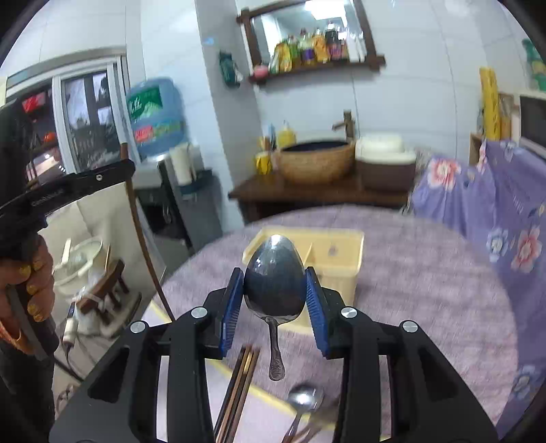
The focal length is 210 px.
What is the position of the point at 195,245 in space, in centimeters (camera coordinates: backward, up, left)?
(-103.6, -13.3, 40.7)

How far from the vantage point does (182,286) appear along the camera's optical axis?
0.452 m

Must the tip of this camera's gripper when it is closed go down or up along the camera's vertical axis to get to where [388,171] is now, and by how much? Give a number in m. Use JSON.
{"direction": "up", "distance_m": 0.197}

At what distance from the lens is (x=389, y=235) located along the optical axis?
1.531 feet

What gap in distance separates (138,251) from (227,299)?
3.990ft

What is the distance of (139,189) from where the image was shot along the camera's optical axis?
92.8 centimetres

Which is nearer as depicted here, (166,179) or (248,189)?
(166,179)

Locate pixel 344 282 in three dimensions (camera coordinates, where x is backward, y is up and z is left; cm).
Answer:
(-21.1, -6.8, -7.7)

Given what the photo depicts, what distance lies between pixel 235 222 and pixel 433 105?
129.7 centimetres

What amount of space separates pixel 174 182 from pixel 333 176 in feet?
2.293

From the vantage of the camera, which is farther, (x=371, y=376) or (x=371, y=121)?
(x=371, y=121)

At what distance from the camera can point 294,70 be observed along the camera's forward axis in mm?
890

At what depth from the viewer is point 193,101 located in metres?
0.875

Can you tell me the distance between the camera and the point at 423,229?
0.443 meters

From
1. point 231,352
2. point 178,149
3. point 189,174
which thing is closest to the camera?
point 231,352

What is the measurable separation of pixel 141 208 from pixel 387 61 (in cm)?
156.6

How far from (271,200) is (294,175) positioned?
0.142 metres

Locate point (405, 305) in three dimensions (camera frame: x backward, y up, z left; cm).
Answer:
(-29.1, -14.9, -22.9)

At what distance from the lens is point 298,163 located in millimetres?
807

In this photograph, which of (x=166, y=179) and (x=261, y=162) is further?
(x=261, y=162)

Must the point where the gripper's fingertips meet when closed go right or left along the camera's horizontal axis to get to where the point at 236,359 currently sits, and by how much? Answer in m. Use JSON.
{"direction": "left", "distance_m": 0.060}

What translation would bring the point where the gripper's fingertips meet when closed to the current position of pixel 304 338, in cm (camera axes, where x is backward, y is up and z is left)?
(-16.4, -15.3, -4.9)

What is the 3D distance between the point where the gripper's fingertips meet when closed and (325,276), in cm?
10.6

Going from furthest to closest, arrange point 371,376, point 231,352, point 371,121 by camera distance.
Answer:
point 371,121 → point 231,352 → point 371,376

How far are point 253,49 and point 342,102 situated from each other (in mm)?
631

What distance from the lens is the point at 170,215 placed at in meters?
0.940

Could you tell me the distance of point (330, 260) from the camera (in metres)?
0.278
